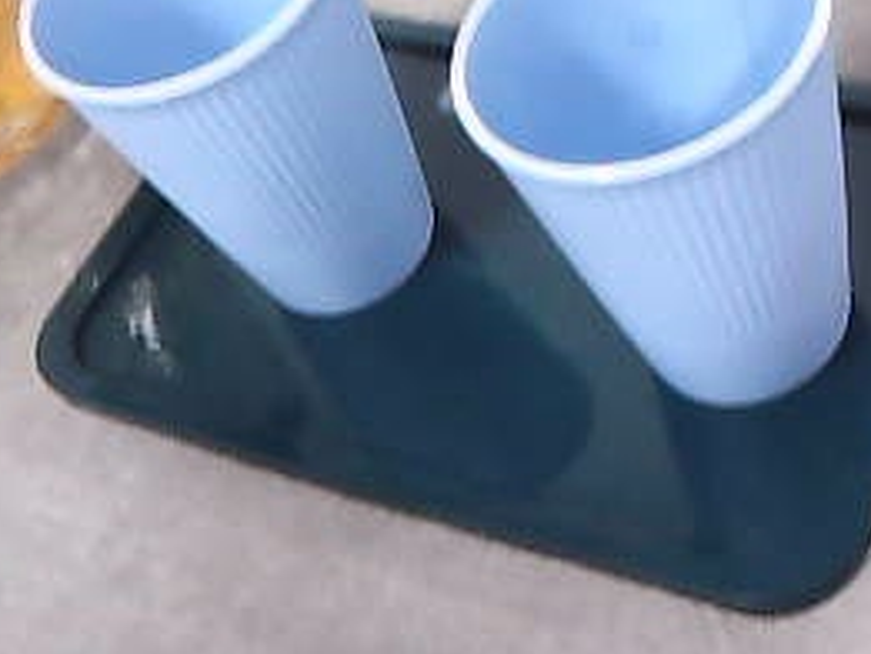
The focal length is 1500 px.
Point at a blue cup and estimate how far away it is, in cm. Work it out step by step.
Position in the image: (198, 21)
Edges: (108, 138), (378, 50)
Span in the image = √((378 − 108)² + (138 − 50)²) = 284 px
Actual span ≈ 7.1 cm
Distance = focal length × actual span / span in the image = 1500 × 7.1 / 284 = 37.5 cm
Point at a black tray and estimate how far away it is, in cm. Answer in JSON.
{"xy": [478, 402], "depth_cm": 41.1}
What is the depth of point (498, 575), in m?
0.384
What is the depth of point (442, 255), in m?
0.444
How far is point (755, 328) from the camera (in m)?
0.353
